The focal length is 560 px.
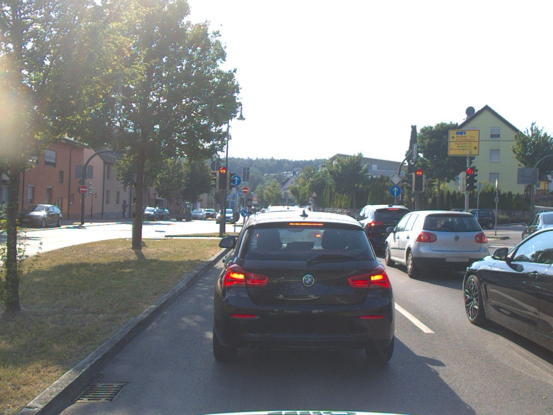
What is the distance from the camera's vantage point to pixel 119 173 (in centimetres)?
6128

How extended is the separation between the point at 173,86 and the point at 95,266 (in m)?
5.13

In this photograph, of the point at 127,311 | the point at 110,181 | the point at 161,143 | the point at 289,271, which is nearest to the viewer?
the point at 289,271

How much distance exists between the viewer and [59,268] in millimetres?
12515

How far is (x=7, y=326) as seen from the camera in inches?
247

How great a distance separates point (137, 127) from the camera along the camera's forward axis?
52.4 ft

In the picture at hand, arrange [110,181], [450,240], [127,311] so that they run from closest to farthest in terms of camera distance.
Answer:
[127,311]
[450,240]
[110,181]

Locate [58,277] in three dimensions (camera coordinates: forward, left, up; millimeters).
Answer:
(10739, 4165, -1273)

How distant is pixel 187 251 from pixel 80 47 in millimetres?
11997

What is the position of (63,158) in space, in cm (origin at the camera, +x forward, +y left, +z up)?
(5112, 1943, 423)

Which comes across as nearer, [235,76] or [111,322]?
[111,322]

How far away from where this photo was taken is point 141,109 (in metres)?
16.3

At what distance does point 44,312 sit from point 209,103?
32.5ft

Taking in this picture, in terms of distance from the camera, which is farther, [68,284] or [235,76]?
[235,76]

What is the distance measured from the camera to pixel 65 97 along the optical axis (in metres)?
6.37

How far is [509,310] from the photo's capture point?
7.70 metres

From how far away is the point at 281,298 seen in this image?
4.89 m

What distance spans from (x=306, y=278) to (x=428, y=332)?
2.75 metres

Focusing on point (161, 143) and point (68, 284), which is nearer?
point (68, 284)

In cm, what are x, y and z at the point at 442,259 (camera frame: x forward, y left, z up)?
(1190, -354, -107)

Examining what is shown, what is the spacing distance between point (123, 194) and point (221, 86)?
54.3m

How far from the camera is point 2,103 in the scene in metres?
6.07

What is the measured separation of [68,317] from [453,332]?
476 centimetres
